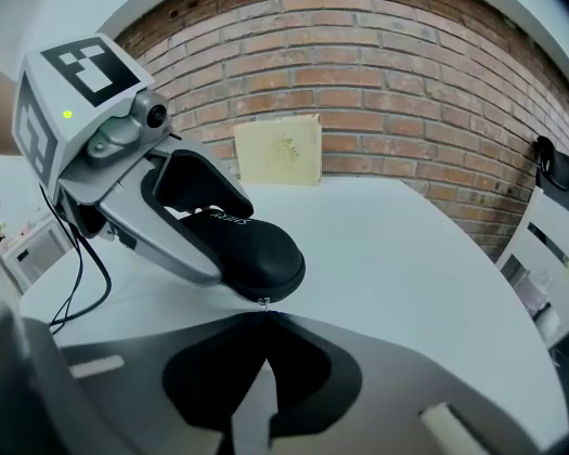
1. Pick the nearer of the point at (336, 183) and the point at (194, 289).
The point at (194, 289).
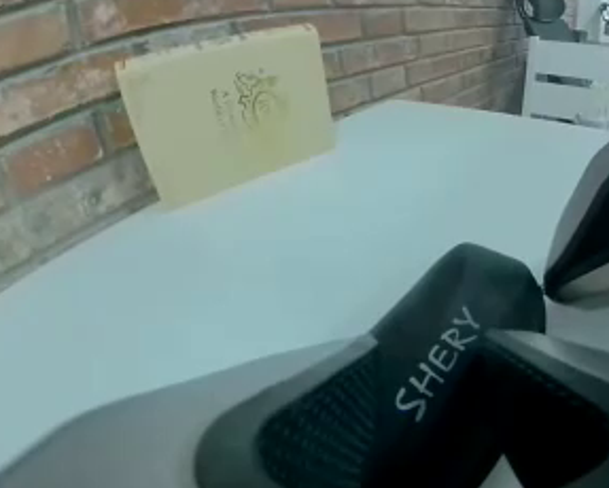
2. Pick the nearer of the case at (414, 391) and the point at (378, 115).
The case at (414, 391).
